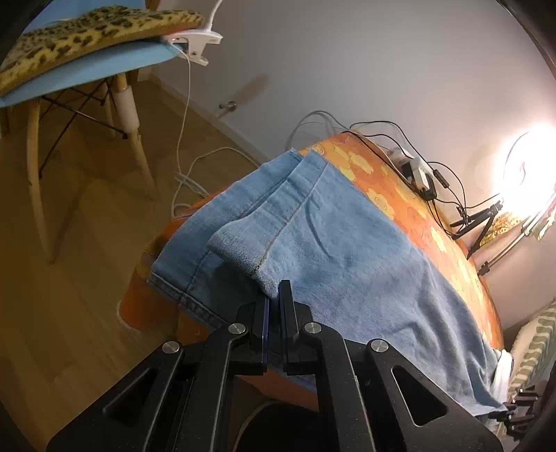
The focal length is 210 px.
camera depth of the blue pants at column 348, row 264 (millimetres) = 162
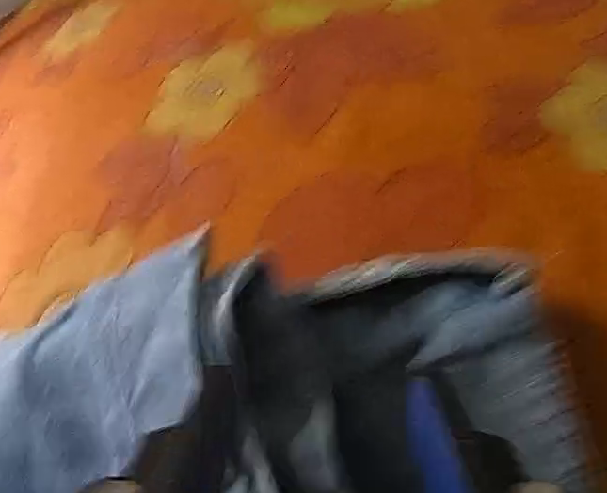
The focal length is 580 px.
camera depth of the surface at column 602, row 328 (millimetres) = 174
